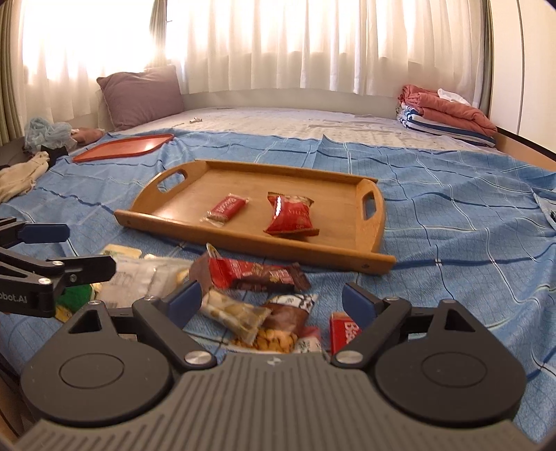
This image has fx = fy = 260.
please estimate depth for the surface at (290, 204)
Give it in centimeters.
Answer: 31.6 centimeters
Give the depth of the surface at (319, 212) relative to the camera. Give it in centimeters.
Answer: 37.9 centimeters
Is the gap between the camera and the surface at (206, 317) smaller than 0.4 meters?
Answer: yep
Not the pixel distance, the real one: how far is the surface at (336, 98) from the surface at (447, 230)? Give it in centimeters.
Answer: 144.9 centimeters
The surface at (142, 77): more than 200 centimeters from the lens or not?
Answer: nope
